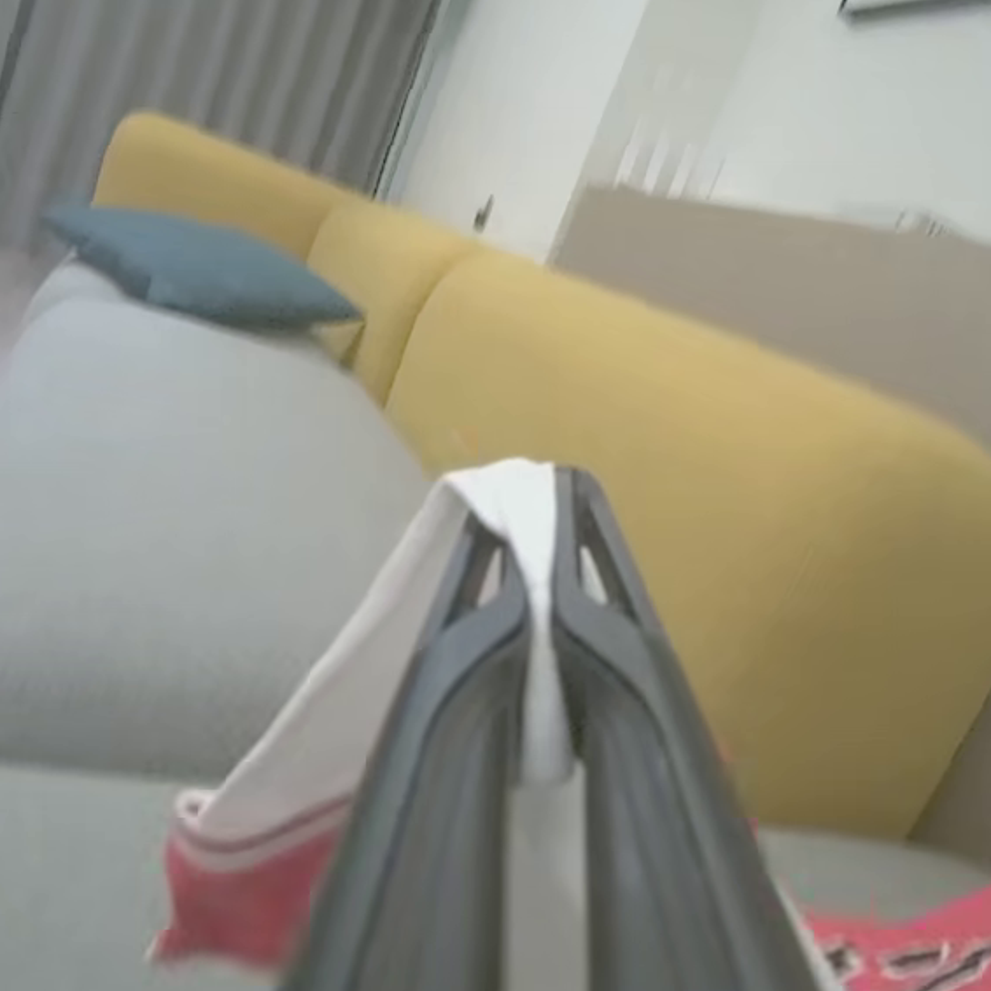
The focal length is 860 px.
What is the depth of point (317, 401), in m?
1.287
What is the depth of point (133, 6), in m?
3.132
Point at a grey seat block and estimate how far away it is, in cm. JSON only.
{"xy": [93, 608], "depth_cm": 56.0}
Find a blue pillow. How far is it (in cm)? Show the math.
Location: (195, 267)
Edge pixels: (57, 234), (359, 310)
Span in pixels = √((359 - 57)² + (310 - 234)²) = 311 px
True span ≈ 58.8 cm
Depth = focal length × true span / span in pixels = 860 × 58.8 / 311 = 162.6 cm
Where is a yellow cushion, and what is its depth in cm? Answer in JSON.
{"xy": [834, 534], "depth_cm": 67.2}
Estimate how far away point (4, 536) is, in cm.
59.8
